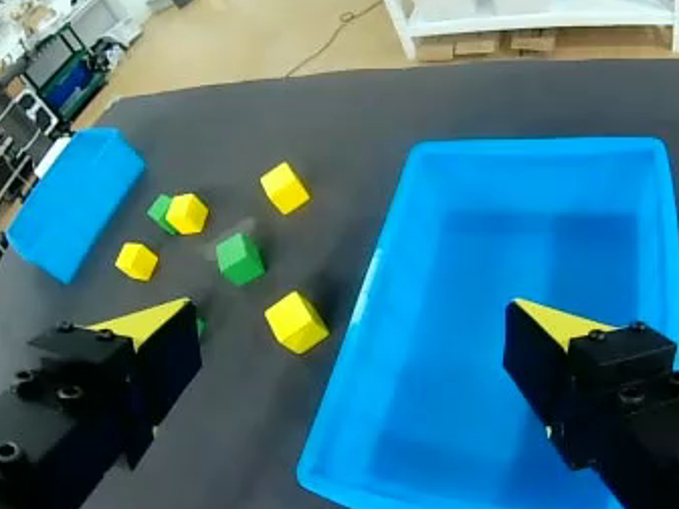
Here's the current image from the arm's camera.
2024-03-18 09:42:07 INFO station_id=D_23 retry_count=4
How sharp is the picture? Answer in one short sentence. The picture is a little soft and low in detail, but the main objects are clear.
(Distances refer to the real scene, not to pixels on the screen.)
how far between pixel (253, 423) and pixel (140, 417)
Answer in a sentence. Pixel (253, 423) and pixel (140, 417) sit about 24.8 centimetres from each other.
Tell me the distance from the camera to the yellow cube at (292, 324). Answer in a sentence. The distance from the camera to the yellow cube at (292, 324) is 30.4 centimetres.
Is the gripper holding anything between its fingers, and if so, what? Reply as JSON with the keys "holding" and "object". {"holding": false, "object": null}
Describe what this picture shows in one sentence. An open robot gripper is above a dark table with yellow and green blocks and blue plastic bins on it.
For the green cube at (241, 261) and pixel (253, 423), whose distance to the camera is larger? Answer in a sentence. Looking at the green cube at (241, 261) and pixel (253, 423), the one further back is the green cube at (241, 261).
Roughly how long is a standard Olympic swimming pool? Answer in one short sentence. An Olympic swimming pool is 50 metres long.
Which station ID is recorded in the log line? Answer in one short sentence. The station ID is D_23.
